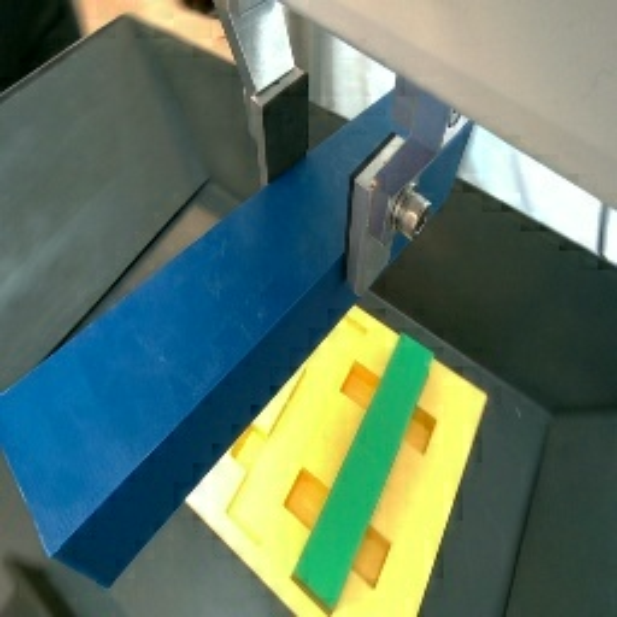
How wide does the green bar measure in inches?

Maybe 1.5 inches.

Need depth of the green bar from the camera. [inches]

Maybe 11.7 inches.

